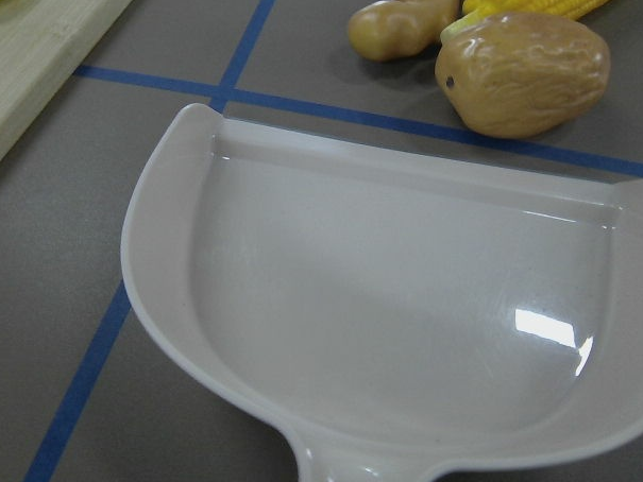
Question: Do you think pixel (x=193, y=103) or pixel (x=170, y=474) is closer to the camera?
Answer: pixel (x=170, y=474)

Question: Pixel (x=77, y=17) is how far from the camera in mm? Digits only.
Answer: 305

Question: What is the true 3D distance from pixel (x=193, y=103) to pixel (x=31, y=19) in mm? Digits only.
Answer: 125

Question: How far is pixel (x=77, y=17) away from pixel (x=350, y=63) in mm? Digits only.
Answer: 173

